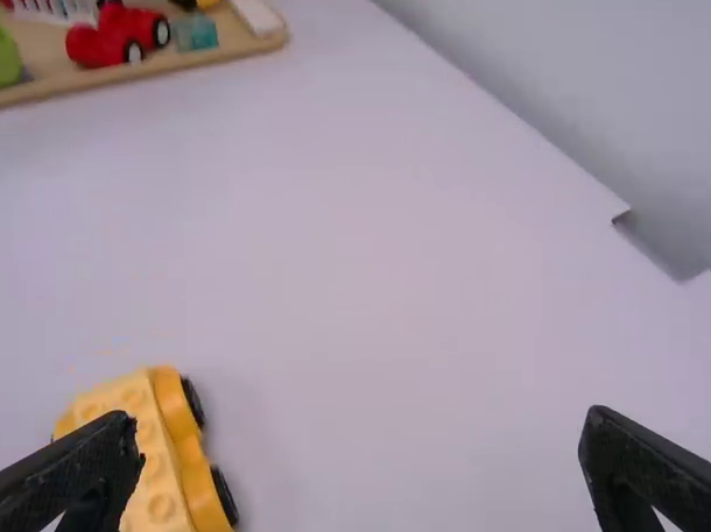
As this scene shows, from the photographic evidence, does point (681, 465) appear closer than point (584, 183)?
Yes

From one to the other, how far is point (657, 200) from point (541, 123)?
0.12 meters

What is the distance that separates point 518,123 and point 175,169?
29.5 cm

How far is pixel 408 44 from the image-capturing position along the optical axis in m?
0.49

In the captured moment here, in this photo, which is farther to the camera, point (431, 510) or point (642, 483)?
point (431, 510)

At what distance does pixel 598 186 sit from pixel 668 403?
7.12 inches

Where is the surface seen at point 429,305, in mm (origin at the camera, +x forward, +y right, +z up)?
(282, 45, -24)

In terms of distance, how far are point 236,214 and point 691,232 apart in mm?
333

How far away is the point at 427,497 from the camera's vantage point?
0.21 m

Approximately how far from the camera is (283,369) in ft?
0.82

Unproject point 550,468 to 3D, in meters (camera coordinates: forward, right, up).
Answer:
(0.225, 0.097, -0.101)

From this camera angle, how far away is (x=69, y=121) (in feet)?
1.23

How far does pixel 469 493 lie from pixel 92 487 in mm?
182

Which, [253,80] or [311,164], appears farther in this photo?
[253,80]

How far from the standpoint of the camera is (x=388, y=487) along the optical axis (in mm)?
216

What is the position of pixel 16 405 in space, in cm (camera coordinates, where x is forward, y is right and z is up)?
(23.0, -17.2, -7.1)

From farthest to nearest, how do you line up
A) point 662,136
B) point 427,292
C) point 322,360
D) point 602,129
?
point 602,129, point 662,136, point 427,292, point 322,360

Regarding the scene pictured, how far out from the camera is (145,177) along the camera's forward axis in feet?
1.11

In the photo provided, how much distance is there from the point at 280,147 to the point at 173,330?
0.18 metres

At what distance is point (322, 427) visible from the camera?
23.2cm

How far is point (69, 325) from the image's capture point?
0.851ft

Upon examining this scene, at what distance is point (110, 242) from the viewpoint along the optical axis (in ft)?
0.98

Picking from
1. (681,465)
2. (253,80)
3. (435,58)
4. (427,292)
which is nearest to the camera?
(681,465)
